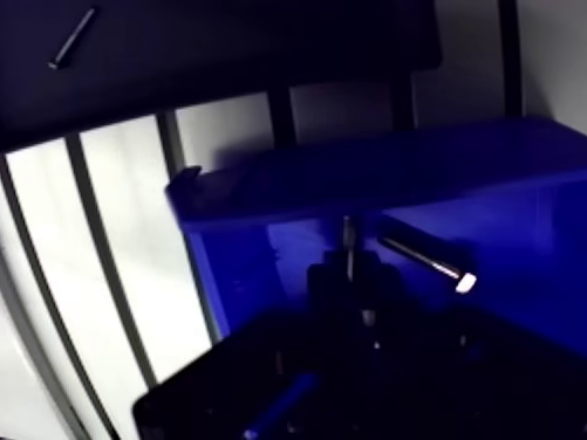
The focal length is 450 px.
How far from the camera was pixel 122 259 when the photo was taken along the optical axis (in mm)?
216

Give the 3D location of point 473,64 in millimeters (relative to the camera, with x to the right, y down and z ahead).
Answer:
(75, -64, 167)

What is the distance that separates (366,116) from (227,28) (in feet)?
0.217

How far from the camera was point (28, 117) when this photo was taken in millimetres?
181

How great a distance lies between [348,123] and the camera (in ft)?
0.598

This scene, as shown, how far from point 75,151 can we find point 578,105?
23.7cm

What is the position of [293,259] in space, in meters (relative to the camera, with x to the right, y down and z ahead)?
(0.000, 0.018, 0.207)

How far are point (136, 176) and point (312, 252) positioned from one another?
88 millimetres

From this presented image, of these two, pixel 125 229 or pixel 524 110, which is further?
pixel 125 229

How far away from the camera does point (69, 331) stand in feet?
0.784

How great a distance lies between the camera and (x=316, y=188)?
129 millimetres

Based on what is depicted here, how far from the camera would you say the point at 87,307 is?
0.756 feet

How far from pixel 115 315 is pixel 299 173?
148mm

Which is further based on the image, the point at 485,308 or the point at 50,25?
the point at 485,308

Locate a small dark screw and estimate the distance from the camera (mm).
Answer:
[72, 38], 162 mm

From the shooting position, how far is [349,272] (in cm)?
16.6

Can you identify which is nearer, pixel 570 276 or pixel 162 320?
pixel 570 276

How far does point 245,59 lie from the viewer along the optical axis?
6.63 inches
